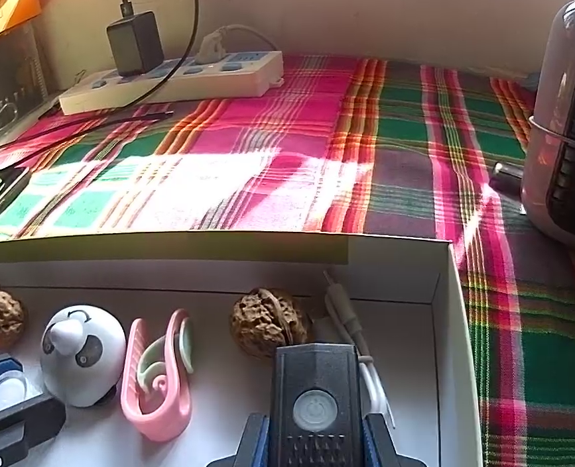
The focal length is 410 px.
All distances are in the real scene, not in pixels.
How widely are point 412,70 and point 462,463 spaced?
1.325ft

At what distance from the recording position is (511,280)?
0.560ft

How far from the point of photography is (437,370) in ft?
0.449

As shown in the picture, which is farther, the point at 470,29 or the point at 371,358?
the point at 470,29

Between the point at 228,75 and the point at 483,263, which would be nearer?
the point at 483,263

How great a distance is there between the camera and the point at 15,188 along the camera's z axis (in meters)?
0.282

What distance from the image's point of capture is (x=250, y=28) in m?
0.429

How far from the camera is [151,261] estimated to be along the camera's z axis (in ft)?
0.555

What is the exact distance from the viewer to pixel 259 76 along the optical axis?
0.354 metres

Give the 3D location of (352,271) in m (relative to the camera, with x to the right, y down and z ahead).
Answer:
(0.025, 0.014, 0.154)

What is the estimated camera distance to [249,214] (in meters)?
0.220

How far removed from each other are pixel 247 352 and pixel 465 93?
34.0 cm

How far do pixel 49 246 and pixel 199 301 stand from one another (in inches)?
3.25

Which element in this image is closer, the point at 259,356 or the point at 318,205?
the point at 259,356

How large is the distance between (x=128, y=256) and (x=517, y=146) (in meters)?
0.275

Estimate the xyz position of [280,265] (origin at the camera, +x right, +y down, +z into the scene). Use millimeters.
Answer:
(-3, 13, 158)

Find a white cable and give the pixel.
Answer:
(355,336)

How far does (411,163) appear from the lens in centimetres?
25.0
